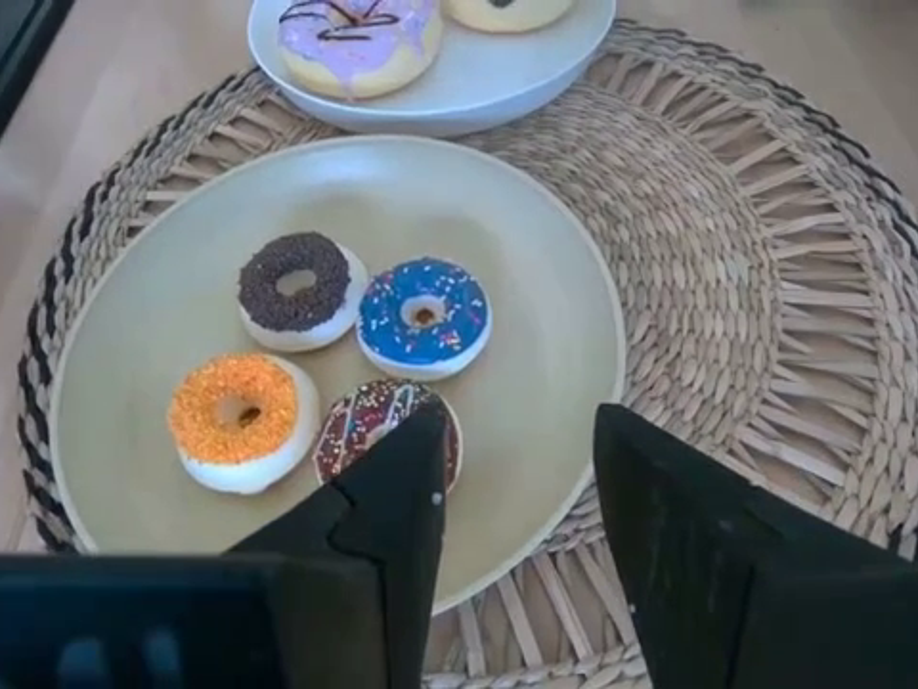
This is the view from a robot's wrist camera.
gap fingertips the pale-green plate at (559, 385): 4 in
